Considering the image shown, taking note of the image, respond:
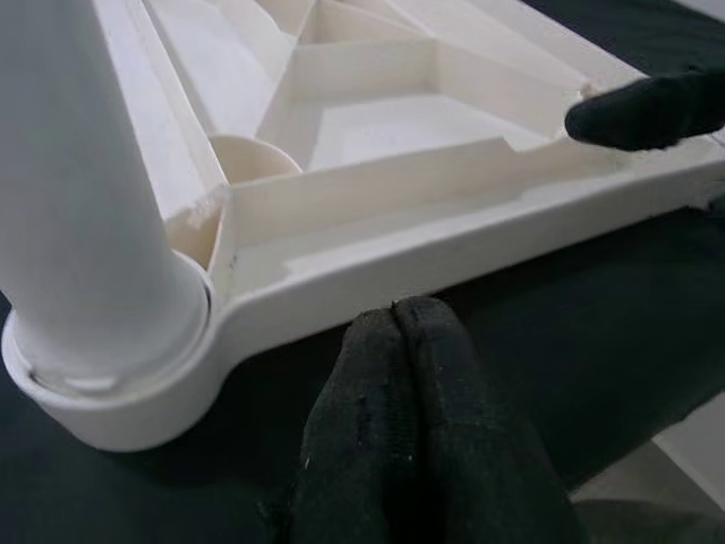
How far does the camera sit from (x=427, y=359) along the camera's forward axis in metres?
0.069

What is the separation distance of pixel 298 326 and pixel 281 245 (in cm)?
3.2

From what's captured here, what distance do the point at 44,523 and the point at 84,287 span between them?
0.066m

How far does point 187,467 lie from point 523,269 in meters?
0.151

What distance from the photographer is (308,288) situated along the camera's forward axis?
0.453 ft

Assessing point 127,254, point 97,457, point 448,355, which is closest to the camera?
point 448,355

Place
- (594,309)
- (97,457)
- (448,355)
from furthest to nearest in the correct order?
(594,309)
(97,457)
(448,355)

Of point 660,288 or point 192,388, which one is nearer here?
point 192,388

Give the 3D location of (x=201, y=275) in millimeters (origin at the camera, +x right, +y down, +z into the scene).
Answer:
(-43, 1, 121)

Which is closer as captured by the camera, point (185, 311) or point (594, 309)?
point (185, 311)

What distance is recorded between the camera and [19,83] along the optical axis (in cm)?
6.8

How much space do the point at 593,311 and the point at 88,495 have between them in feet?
0.614

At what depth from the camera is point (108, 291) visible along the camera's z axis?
9.5 cm

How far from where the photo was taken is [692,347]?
0.189 m

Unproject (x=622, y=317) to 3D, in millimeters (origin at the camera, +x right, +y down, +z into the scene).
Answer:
(108, 20, 192)

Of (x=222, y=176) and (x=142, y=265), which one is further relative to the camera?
(x=222, y=176)

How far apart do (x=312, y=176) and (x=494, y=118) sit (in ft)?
0.542

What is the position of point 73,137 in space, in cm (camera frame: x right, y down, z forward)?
(-4.8, -2.2, 7.6)

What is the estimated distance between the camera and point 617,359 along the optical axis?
0.579 ft

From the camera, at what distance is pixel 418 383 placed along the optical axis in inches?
2.63

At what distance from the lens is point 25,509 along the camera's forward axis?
4.49 inches

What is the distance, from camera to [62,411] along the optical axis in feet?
0.358
